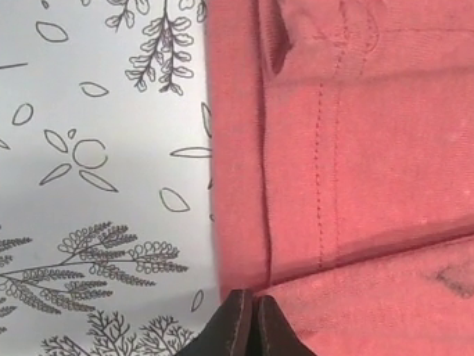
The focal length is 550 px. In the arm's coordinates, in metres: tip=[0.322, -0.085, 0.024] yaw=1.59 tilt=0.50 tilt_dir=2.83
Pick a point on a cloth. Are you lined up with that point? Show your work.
Cloth: pixel (459, 89)
Where the gripper would land: (246, 288)
Gap right in the picture ≈ 0.058 m
Gap up in the picture ≈ 0.055 m
Picture right, in the arm's axes = (cos(yaw), sin(yaw)) = (cos(1.59), sin(1.59)) = (-0.019, 1.000)
Picture up, in the arm's axes = (-sin(yaw), cos(yaw)) = (-1.000, -0.019)
Move = gap right × picture right + gap up × picture up = 0.058 × (-0.019, 1.000) + 0.055 × (-1.000, -0.019) = (-0.056, 0.057) m
New position = tip + move = (0.322, -0.085) + (-0.056, 0.057) = (0.266, -0.028) m
Length of the move = √((-0.056)² + 0.057²) = 0.080 m
Lined up (within 0.02 m)? 0.080 ≥ 0.02, so no
